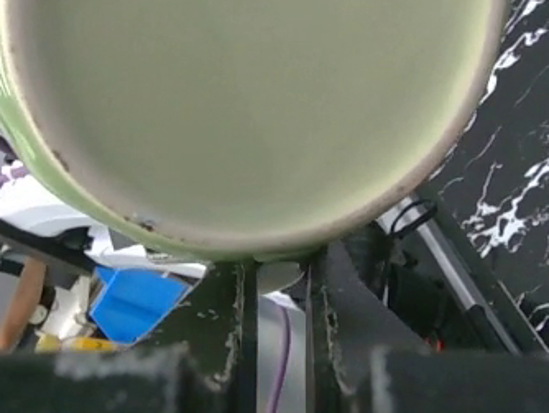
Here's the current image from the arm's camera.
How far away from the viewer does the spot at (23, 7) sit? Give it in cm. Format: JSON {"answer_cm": 8.4}
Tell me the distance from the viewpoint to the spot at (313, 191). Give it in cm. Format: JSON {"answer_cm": 10.1}
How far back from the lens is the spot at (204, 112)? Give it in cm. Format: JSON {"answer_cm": 9.4}
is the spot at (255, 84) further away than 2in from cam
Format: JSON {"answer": true}
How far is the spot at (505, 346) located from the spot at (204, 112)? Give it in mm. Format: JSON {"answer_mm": 469}
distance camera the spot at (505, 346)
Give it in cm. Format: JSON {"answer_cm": 50.6}
